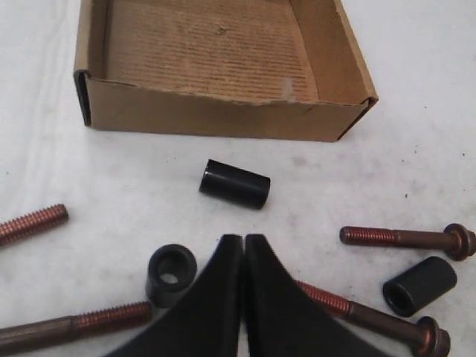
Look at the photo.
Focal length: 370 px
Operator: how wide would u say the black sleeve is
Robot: The width of the black sleeve is 1.7 centimetres.
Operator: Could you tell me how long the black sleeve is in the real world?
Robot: Based on the photo, the length of the black sleeve is estimated at 3.4 centimetres.
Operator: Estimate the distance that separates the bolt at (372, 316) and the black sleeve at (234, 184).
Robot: The bolt and the black sleeve are 8.6 centimetres apart.
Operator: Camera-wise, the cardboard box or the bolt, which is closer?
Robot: Of the bolt and the cardboard box, the one nearer the lens is the bolt.
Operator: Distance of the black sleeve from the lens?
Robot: Relative to the camera, the black sleeve sits at a depth of 18.0 centimetres.
